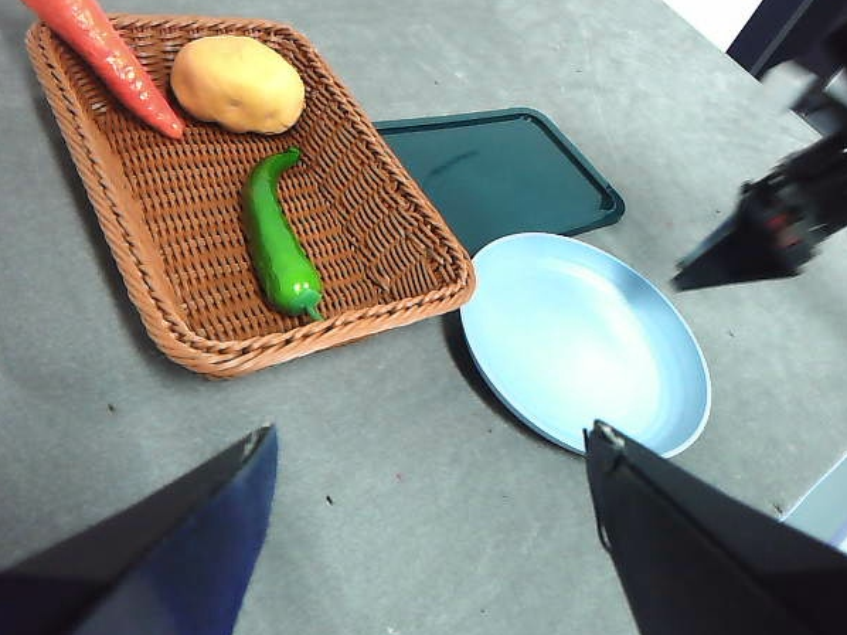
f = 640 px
The orange-red carrot at <95, 40> stays put; if you carried the glossy green pepper at <279, 243> there, would you move it right or left across the image? Format: JSON
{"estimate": "left"}
are the fingers sitting to the left of the brown wicker basket at <140, 264>? Format: JSON
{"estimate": false}
With respect to the image's vertical axis, is the glossy green pepper at <279, 243> displaced down or up from the orange-red carrot at <95, 40>? Format: JSON
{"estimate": "down"}
To get to the orange-red carrot at <95, 40>, what vertical direction in the photo does the brown wicker basket at <140, 264> need to move in? Format: JSON
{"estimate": "up"}
Would the fingertips undershoot the glossy green pepper at <279, 243> if the gripper advanced 20 inches? Format: JSON
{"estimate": false}
